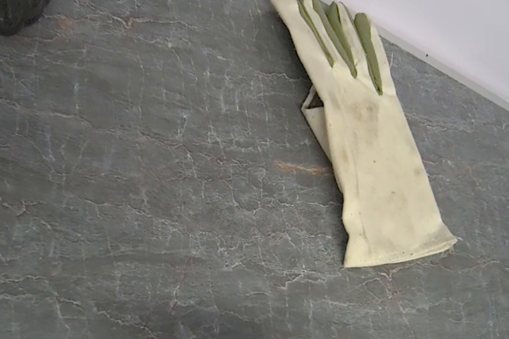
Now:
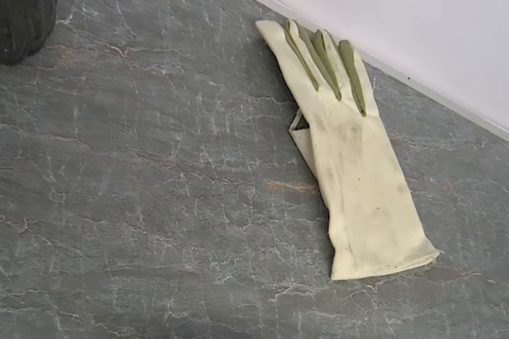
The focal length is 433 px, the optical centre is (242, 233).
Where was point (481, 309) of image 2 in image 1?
[498, 298]
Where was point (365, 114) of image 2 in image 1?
[381, 92]
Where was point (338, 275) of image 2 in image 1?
[351, 262]
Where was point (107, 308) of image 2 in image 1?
[109, 295]
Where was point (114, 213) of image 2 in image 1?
[117, 195]
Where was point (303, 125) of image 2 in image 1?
[317, 104]
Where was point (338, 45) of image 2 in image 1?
[354, 18]
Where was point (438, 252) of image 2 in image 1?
[455, 239]
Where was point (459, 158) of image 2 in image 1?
[478, 140]
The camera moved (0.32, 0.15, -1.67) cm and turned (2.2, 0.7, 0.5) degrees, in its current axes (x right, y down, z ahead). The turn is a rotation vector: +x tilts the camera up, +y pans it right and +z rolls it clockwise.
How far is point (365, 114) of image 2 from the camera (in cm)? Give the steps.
Same point in image 1: (381, 92)
Lens distortion: small, but non-square pixels can throw off triangulation
Estimated depth ≈ 44.6 cm
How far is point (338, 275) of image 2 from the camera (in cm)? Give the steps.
Same point in image 1: (351, 262)
Lens distortion: small
With the camera's turn undone = (351, 262) rotated by (-2.2, -0.7, -0.5) degrees = (346, 278)
Parallax in x = 346 - 338 = 8 px, too small to triangulate
Estimated depth ≈ 37.2 cm
